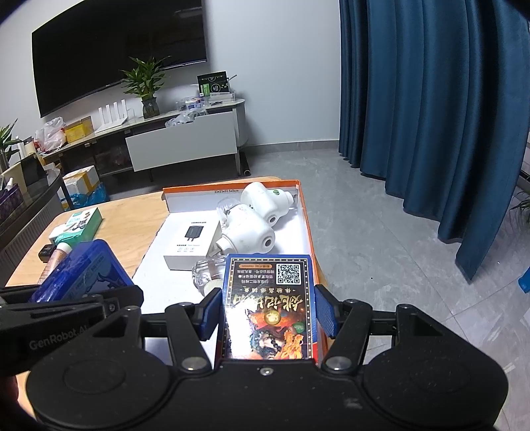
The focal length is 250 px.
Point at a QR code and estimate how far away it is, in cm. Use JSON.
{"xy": [288, 273], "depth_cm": 14.3}
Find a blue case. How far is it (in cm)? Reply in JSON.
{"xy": [91, 270], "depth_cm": 12.7}
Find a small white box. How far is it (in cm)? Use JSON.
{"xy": [197, 229], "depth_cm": 31.6}
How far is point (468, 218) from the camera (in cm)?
75.4
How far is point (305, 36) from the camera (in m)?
1.24
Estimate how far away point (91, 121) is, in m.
1.32
